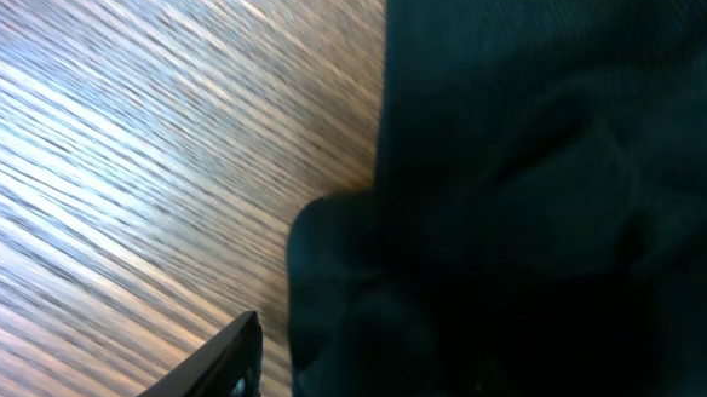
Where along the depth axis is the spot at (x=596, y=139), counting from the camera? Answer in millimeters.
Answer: 84
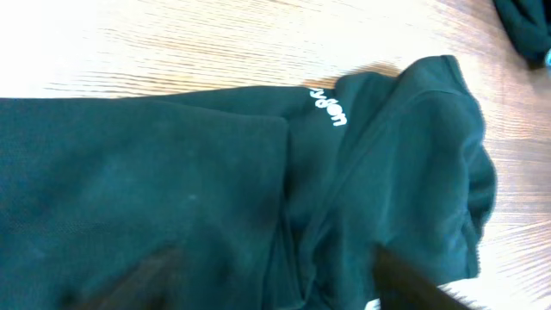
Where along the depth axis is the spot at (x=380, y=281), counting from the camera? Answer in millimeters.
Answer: 80
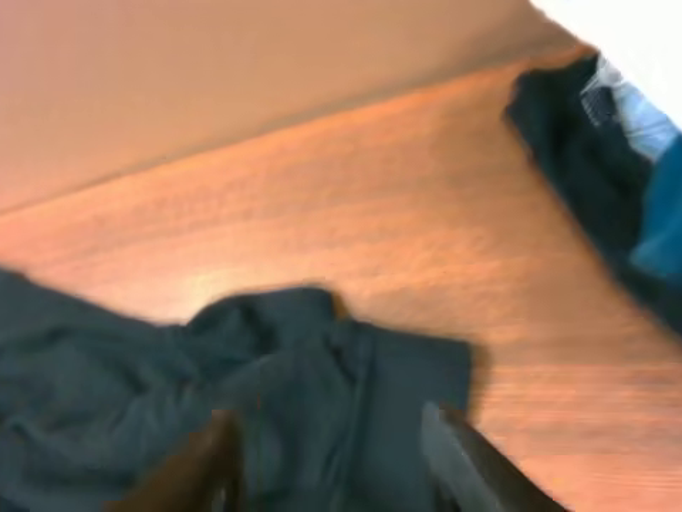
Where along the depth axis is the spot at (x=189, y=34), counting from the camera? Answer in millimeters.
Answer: 342
